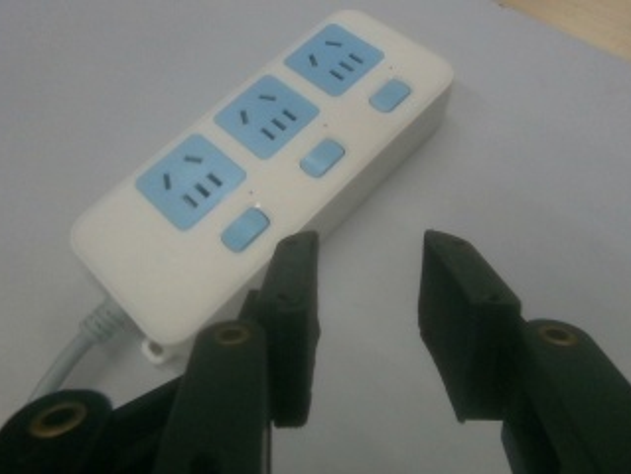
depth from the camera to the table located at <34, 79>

roughly 24.4 centimetres

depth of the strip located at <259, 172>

roughly 17.1 centimetres

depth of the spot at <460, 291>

roughly 7.8 centimetres

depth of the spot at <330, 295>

roughly 17.7 centimetres

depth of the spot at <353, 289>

roughly 17.8 centimetres

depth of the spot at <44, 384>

roughly 15.9 centimetres

